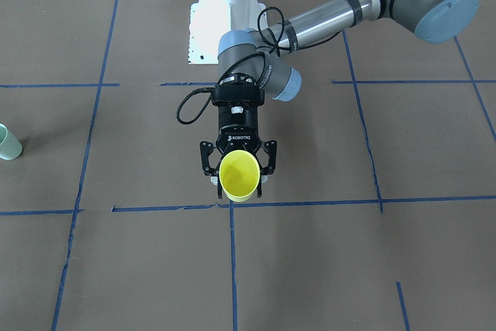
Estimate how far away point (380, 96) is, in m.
1.008
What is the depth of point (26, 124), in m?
0.908
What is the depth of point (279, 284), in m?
0.758
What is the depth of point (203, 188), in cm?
84.9
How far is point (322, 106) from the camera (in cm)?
97.5
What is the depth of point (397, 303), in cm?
75.0
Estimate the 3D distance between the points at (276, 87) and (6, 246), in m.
0.752
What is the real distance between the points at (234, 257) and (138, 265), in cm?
23.3
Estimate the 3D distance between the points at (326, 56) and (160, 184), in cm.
67.8
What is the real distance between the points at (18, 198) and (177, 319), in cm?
51.8
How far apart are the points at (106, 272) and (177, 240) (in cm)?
17.7
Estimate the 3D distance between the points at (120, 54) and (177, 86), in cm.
22.6
